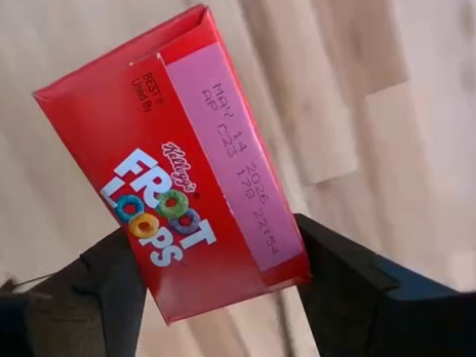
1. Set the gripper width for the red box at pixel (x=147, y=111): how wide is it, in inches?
It measures about 1.5in.
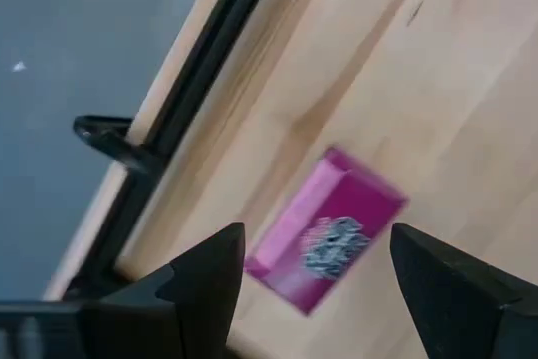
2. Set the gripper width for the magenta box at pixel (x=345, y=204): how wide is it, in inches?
It measures about 1.5in.
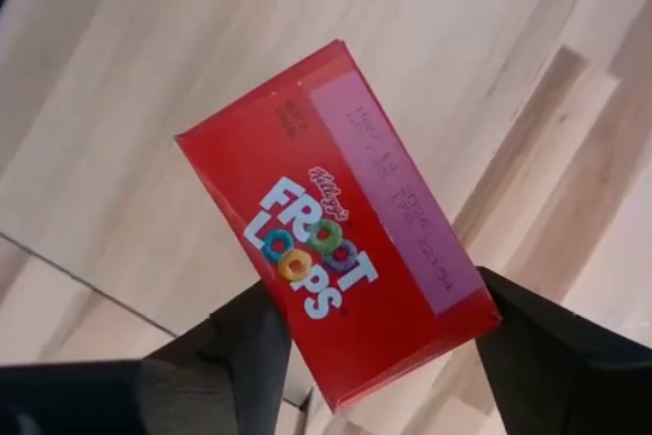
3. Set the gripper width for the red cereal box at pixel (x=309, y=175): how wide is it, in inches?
It measures about 1.5in.
